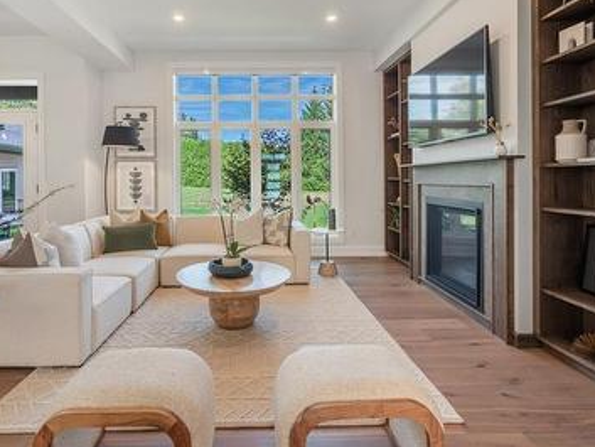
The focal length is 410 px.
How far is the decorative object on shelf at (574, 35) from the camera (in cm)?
262.5
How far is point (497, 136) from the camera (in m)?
3.086
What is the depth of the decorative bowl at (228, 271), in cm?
318.9
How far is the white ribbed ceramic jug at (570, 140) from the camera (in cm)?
263.2
